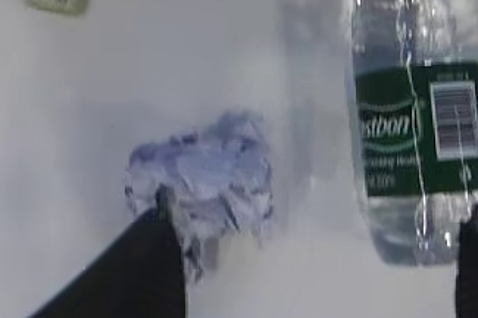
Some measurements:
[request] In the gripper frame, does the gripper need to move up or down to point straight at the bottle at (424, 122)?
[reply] down
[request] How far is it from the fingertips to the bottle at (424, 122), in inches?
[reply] 7.3 inches
